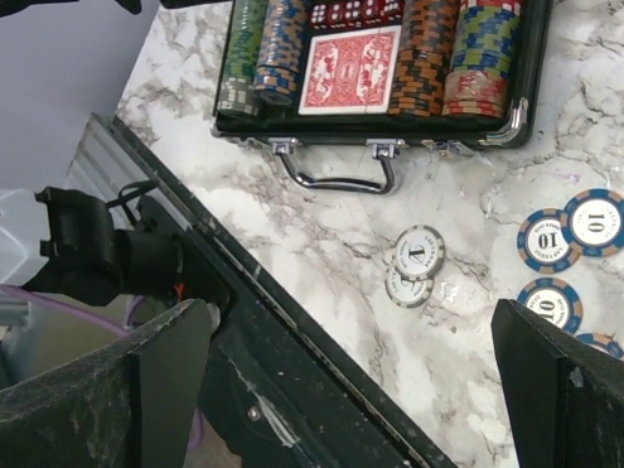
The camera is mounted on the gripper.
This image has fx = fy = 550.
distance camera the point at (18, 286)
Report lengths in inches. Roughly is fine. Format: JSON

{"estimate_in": 18}

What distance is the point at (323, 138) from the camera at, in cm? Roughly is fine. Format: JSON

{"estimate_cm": 42}

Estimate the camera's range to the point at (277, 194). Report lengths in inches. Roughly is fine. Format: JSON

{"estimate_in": 19}

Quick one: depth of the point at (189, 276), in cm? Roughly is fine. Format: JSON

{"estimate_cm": 55}

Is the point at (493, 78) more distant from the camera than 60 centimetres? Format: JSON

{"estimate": false}

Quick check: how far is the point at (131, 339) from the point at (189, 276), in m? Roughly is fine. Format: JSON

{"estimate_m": 0.45}

